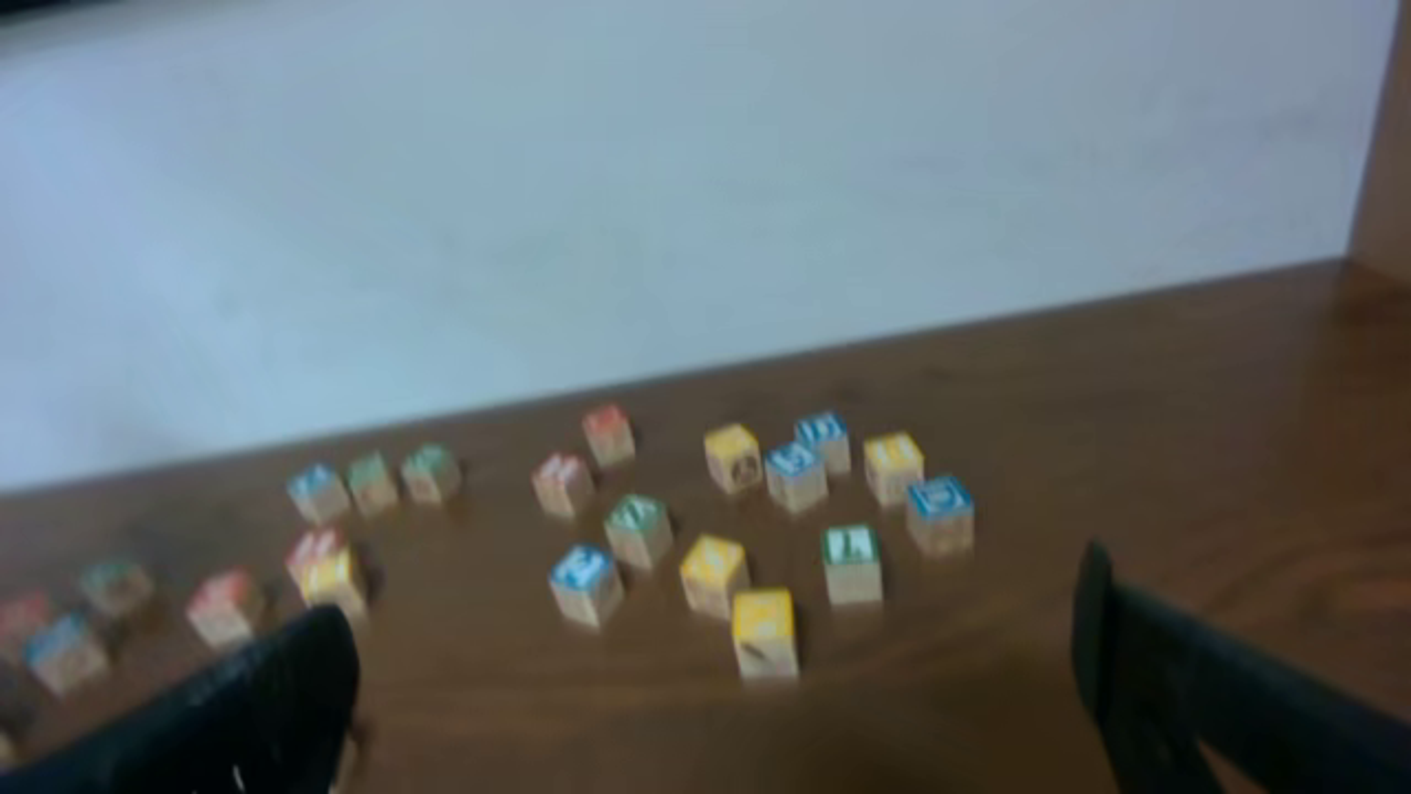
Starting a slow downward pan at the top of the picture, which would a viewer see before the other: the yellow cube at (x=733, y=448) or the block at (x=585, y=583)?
the yellow cube
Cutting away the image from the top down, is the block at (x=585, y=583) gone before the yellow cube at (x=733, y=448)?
no
